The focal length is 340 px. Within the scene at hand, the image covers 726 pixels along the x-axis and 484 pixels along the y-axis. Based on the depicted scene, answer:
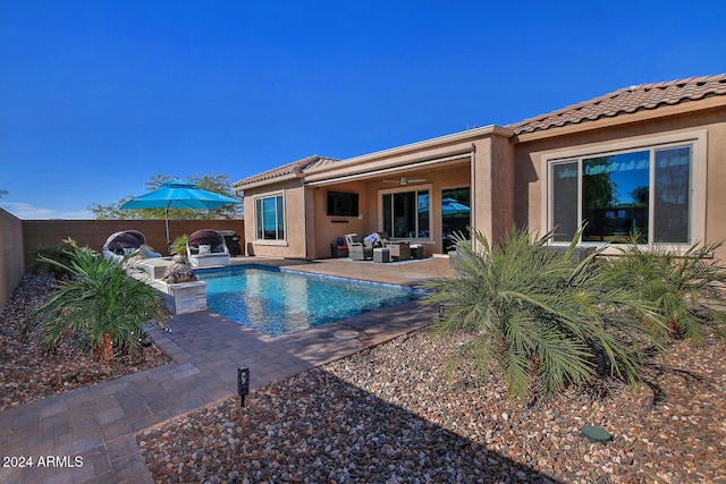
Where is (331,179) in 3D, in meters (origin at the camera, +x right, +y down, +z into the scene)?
(-1.17, -2.34, 12.89)

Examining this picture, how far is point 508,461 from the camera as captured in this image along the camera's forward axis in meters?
2.27

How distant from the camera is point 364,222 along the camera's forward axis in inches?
645

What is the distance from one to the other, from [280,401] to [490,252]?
237cm

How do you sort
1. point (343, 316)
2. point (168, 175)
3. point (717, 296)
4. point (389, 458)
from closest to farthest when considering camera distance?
point (389, 458) < point (717, 296) < point (343, 316) < point (168, 175)

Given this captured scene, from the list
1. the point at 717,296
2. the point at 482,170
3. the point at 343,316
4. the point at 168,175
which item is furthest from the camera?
the point at 168,175

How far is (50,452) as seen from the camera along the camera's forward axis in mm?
2412

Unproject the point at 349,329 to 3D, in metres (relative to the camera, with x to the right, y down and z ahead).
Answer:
(-0.20, 1.31, 5.16)

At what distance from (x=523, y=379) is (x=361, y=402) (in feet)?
4.48

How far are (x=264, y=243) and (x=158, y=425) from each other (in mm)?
14133

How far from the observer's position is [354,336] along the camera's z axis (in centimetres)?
482

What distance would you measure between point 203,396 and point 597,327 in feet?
11.1

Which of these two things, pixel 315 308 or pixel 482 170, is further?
pixel 482 170

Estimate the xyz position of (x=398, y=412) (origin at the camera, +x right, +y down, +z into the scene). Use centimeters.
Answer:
(30, 143, 290)

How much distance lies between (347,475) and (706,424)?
8.61 feet

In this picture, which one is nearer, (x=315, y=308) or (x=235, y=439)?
(x=235, y=439)

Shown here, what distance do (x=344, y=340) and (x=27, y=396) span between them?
3207 millimetres

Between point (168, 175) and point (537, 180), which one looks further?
point (168, 175)

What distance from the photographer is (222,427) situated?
2654mm

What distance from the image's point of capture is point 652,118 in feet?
22.6

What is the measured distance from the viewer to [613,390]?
300 cm

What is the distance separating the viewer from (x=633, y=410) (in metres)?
2.72

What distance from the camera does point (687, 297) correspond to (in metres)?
3.96
